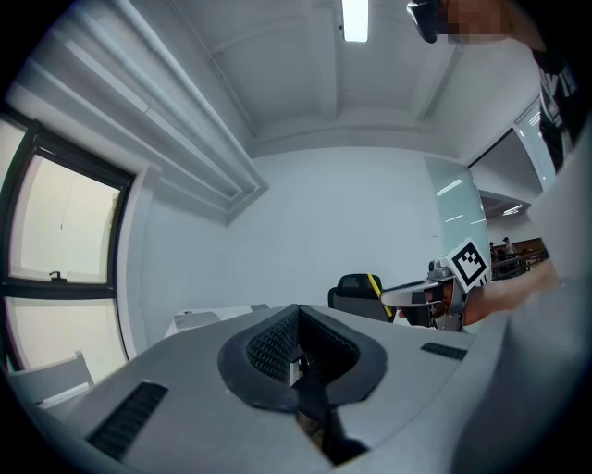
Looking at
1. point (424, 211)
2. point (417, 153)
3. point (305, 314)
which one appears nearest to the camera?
point (305, 314)

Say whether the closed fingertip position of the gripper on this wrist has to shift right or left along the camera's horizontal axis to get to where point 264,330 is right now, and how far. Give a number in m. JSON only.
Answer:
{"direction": "left", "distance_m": 0.027}

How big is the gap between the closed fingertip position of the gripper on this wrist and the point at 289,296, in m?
1.296

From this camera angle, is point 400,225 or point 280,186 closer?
point 400,225

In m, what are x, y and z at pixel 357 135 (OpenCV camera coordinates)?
(0.834, -1.399, 1.604)

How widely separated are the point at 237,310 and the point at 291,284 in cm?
54.8

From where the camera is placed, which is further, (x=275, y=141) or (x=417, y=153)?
(x=275, y=141)

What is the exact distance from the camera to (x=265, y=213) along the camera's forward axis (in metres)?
1.507

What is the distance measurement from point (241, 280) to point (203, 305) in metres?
0.471

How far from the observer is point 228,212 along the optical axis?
63.52 inches

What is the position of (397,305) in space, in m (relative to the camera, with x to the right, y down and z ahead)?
(0.169, 0.117, 0.193)

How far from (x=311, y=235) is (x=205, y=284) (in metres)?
1.168

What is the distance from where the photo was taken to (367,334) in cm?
6.2

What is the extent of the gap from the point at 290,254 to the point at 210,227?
894 mm

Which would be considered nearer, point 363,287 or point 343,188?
point 363,287

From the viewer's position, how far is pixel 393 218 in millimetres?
1233

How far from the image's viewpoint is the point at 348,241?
1283mm

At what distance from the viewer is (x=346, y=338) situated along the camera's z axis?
0.200 ft

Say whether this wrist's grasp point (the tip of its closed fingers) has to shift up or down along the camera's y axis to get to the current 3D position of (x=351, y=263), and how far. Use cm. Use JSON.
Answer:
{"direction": "down", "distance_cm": 20.0}

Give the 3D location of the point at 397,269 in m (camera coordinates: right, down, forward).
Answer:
(0.944, 0.319, 1.139)

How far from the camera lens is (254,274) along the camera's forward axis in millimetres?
1399

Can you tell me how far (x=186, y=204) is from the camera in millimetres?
1028

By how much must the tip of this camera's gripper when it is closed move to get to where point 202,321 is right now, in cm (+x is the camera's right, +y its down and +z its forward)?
(-53.9, 42.4, 50.8)

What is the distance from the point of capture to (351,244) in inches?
49.95

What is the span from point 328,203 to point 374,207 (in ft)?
1.527

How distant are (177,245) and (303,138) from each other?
1.993 m

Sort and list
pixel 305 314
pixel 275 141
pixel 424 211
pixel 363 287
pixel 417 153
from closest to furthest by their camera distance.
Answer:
pixel 305 314
pixel 363 287
pixel 424 211
pixel 417 153
pixel 275 141
